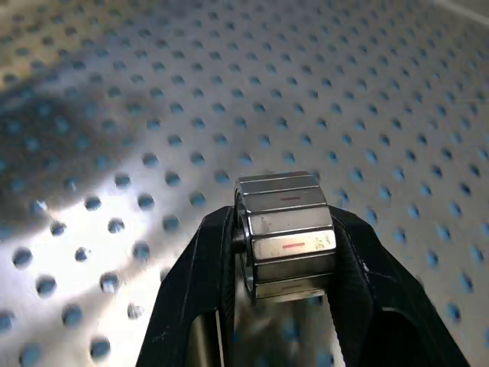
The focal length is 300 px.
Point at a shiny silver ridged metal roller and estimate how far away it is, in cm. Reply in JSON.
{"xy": [284, 242], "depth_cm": 7.6}
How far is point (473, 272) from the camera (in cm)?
12.6
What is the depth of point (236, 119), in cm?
15.6
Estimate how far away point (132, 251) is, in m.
0.117
